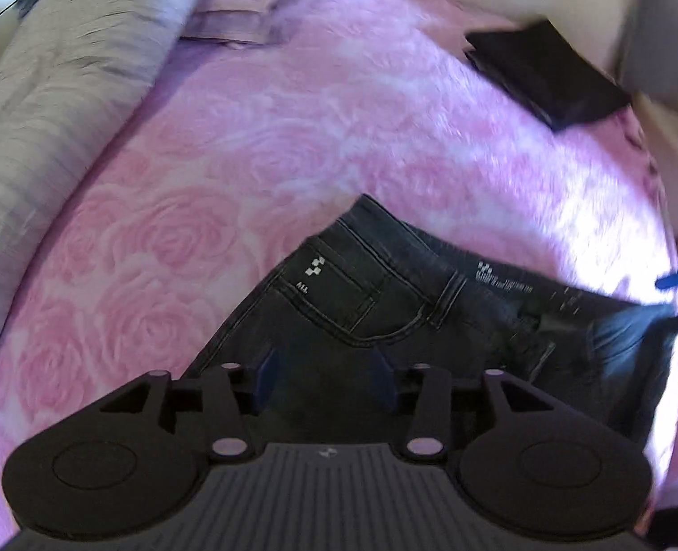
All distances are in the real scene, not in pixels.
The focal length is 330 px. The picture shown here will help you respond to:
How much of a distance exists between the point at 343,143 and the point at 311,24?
30.6 cm

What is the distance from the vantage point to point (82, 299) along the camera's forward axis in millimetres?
250

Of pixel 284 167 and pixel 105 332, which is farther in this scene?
pixel 284 167

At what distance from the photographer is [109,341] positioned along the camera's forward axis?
0.777 ft

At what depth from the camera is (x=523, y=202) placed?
305 mm

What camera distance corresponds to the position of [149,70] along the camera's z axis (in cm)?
32.9

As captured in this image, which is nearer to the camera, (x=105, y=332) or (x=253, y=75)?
(x=105, y=332)

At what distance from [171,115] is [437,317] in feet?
1.26

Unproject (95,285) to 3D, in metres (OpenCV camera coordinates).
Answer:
(-0.233, 0.009, 0.256)

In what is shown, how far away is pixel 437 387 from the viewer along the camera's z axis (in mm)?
87

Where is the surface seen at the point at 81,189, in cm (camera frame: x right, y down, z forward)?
(-31.3, -10.6, 30.4)

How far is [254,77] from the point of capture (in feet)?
1.24

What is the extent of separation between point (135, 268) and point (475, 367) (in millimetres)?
302

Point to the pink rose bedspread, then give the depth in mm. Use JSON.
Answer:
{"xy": [289, 132], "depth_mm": 333}

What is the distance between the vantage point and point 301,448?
62mm

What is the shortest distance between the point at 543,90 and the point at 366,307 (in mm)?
395

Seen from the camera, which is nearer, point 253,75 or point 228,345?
point 228,345

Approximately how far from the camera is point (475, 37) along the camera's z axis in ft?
1.25
